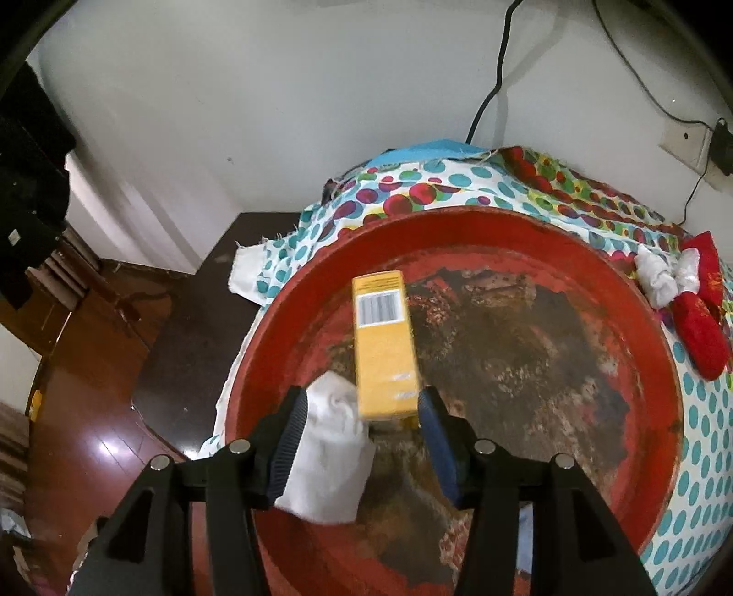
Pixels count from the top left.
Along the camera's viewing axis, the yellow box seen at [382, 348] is 0.145 meters out.
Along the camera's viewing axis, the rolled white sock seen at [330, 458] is 0.122 meters out.
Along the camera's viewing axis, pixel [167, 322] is 0.447 meters out.
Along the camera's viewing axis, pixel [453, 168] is 0.264 meters out.
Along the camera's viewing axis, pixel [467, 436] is 0.080 meters out.
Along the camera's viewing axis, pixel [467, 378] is 0.179 meters out.
